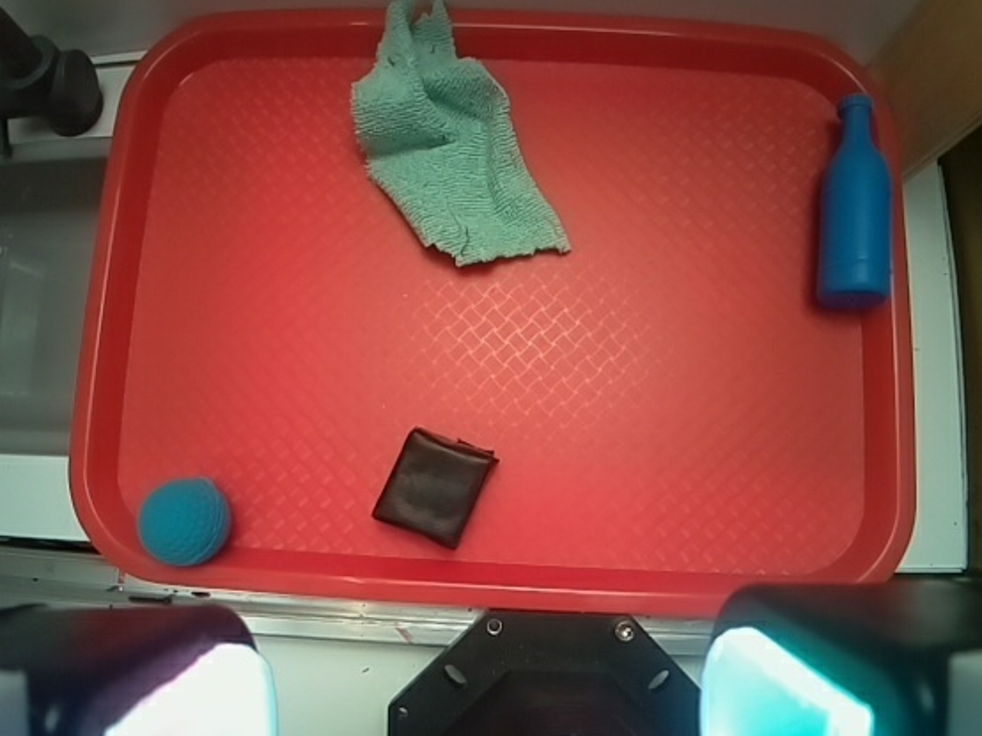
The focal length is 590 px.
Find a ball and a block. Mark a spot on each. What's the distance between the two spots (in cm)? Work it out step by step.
Ball: at (188, 522), depth ≈ 26.8 cm
Block: at (433, 490), depth ≈ 27.9 cm
Difference across the image ≈ 11.4 cm
Depth difference = 27.9 − 26.8 = 1.1 cm
Total distance = √(difference across the image² + depth difference²) = √(11.4² + 1.1²) = 11.5 cm
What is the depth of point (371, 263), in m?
0.305
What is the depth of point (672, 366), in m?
0.295
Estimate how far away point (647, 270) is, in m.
0.300
